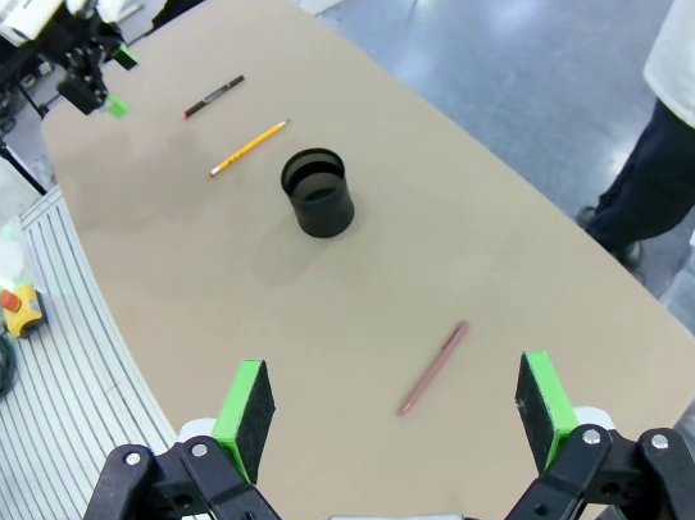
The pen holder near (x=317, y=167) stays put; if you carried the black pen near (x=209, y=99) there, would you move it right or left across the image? right
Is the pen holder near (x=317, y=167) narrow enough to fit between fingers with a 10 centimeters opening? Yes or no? yes
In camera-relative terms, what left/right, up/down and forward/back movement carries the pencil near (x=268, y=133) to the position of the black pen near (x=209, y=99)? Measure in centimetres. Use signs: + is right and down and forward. [-12.7, -8.0, 4.5]
